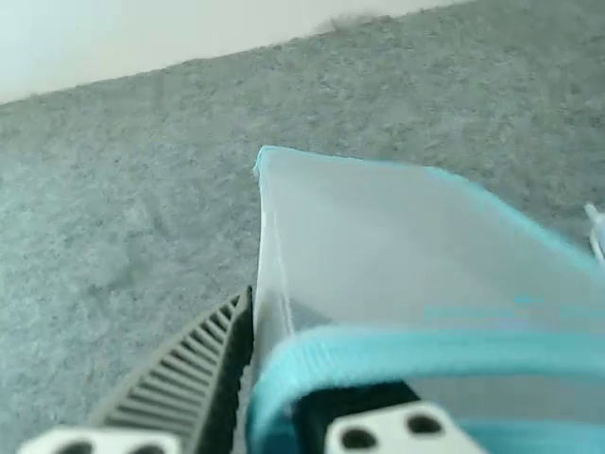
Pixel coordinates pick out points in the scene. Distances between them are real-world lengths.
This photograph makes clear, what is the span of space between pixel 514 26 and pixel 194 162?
0.30 metres

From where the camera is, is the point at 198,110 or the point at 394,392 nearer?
the point at 394,392

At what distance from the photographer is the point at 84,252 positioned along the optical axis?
29.8 centimetres

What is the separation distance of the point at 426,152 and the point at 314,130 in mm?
90

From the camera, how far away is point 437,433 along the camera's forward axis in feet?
0.24

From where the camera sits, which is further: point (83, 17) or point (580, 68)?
point (83, 17)

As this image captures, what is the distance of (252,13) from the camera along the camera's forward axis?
404 mm

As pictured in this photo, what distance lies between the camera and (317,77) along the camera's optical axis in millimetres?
383

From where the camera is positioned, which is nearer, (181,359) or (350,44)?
(181,359)

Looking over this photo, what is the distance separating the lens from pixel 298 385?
0.09 meters

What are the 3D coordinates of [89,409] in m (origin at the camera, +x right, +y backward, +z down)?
(-0.112, -0.227, 0.096)

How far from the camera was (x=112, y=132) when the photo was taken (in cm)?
38.2

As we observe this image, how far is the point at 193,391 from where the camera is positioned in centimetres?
8.6

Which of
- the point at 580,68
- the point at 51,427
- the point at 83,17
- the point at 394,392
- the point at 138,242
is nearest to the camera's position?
the point at 394,392

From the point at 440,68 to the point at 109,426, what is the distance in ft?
1.20

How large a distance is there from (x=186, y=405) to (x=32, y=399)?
0.21m

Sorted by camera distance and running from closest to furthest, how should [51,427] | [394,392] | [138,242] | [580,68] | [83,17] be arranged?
[394,392]
[51,427]
[138,242]
[580,68]
[83,17]

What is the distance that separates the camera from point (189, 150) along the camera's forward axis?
13.78 inches

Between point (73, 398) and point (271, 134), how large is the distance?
8.90 inches

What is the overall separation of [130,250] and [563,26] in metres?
0.40

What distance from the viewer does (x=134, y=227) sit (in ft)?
1.00

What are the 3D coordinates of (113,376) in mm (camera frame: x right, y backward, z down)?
(-104, -237, 82)

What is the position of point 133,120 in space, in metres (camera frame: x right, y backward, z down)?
(-0.153, -0.389, -0.098)
